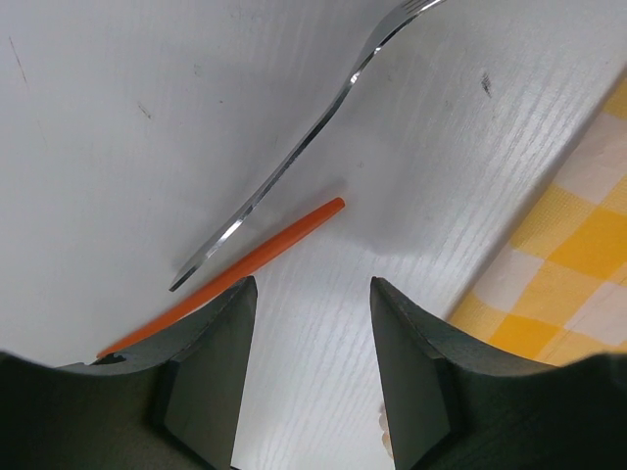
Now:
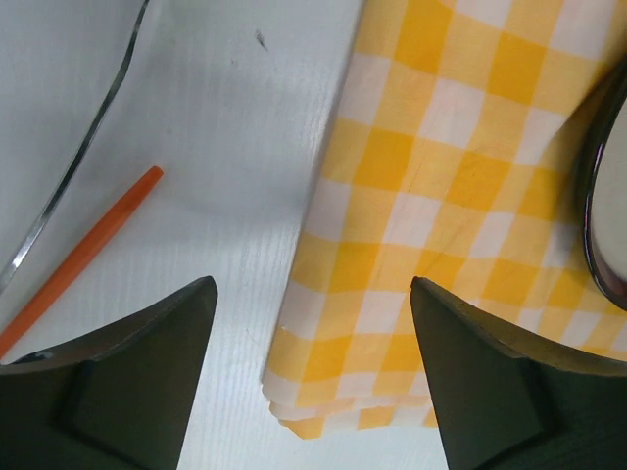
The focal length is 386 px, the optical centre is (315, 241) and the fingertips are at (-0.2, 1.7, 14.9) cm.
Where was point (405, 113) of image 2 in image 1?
out of view
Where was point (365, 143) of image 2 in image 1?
[581, 221]
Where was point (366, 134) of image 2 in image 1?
[586, 212]
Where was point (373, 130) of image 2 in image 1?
[598, 210]
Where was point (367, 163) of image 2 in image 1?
[575, 242]
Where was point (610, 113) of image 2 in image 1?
out of view
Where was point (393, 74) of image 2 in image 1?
out of view
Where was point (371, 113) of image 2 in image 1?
[602, 191]
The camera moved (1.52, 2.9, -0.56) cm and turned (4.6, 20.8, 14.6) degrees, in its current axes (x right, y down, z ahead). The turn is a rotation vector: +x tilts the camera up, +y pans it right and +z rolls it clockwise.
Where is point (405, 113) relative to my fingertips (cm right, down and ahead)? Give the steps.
Match in image 1: out of view, so can't triangulate
Estimated depth ~ 16.1 cm
Right of the camera = (x - centre x) * depth / focal length = (405 - 315) * 16.1 / 386 = 3.8 cm
Down from the camera = (y - centre y) * depth / focal length = (113 - 241) * 16.1 / 386 = -5.3 cm
Offset = (right, down, depth) - fingertips = (3.8, -5.3, 16.1) - (-0.2, 1.7, 14.9) = (4.0, -7.0, 1.2) cm
Between the fingers? no
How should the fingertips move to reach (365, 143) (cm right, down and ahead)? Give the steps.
Match in image 1: (581, 221)
Lens distortion: small
Corrected for the turn = (581, 221) rotated by (-4.6, -20.8, -14.6) degrees = (403, 213)
Parallax in y = 213 - 143 = 70 px
Pixels from centre = 213 - 241 = -28 px
Depth = (focal length * move down - pixels from centre * move ahead) / parallax = (386 * 2.9 - (-28) * (-0.56)) / 70 = (1119.4 - 15.68) / 70 = 1103.72 / 70 = 15.8 cm
Right of the camera = (x - centre x) * depth / focal length = (365 - 315) * 15.8 / 386 = 2.0 cm
Down from the camera = (y - centre y) * depth / focal length = (143 - 241) * 15.8 / 386 = -4.0 cm
Offset = (right, down, depth) - fingertips = (2.0, -4.0, 15.8) - (-0.2, 1.7, 14.9) = (2.2, -5.7, 0.9) cm
Between the fingers? no
